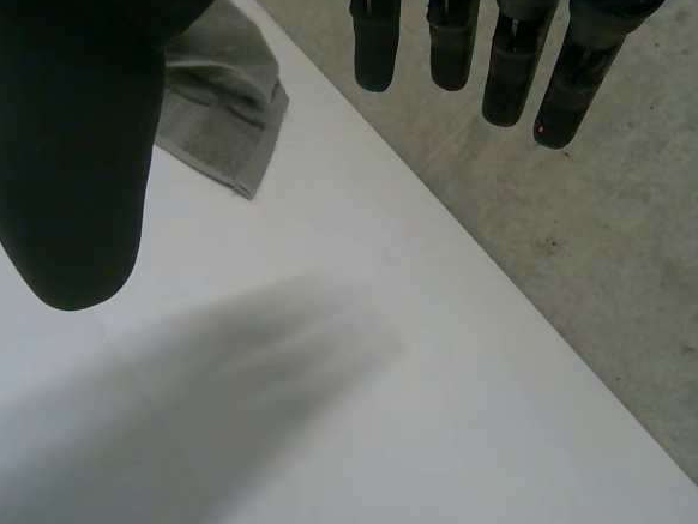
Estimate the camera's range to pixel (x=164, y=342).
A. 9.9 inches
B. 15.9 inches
A. 9.9 inches
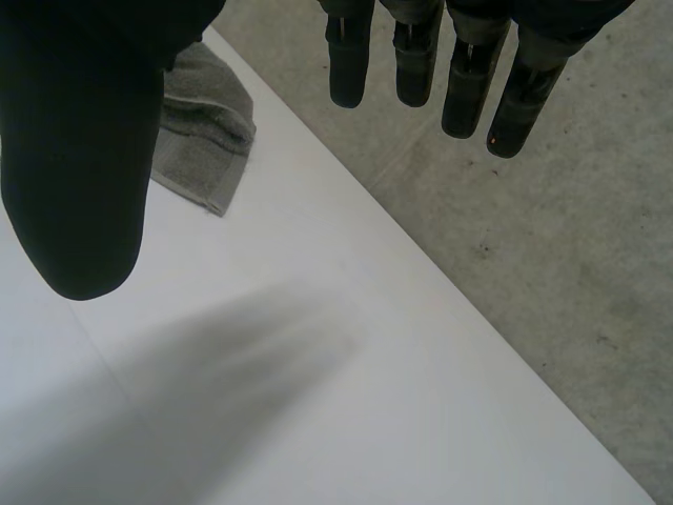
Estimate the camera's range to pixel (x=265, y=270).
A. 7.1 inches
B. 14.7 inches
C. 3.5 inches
B. 14.7 inches
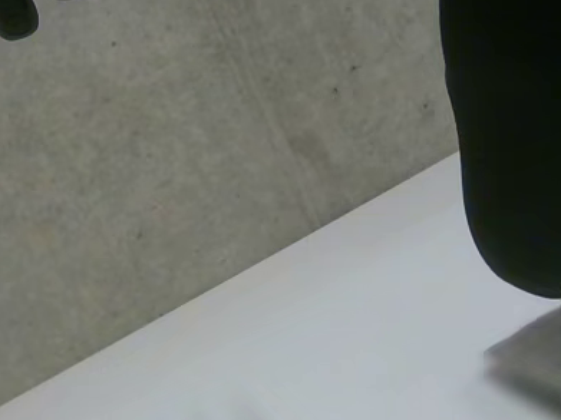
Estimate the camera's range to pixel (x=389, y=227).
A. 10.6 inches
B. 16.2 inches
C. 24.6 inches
C. 24.6 inches
